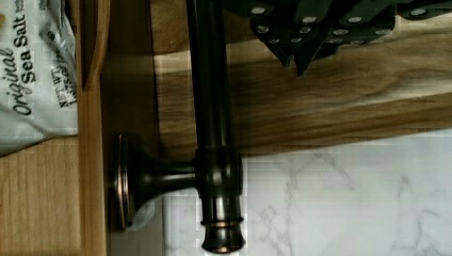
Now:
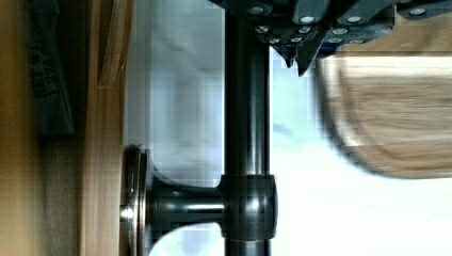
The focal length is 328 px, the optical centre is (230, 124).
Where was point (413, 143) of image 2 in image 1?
[178, 133]
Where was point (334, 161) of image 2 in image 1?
hidden
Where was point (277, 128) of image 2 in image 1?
hidden
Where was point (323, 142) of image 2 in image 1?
hidden
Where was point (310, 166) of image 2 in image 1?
hidden
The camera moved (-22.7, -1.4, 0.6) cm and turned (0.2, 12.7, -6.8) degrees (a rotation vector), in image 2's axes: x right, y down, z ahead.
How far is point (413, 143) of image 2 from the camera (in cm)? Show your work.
In image 1: (178, 133)
Lens distortion: small
Without the rotation = (178, 133) rotated by (-0.2, -12.7, 6.8) degrees = (99, 124)
Parallax in x = 99 − 413 = -314 px
Pixels from centre = 99 − 230 = -131 px
Depth = (focal length × move right − pixels from centre × move ahead) / parallax = (328 × (-22.7) − (-131) × 0.6) / (-314) = (-7445.6 − (-78.6)) / (-314) = -7367 / (-314) = 23.5 cm
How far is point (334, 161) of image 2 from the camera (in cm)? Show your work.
In image 1: hidden, so can't triangulate
Estimated depth ≈ 24.2 cm
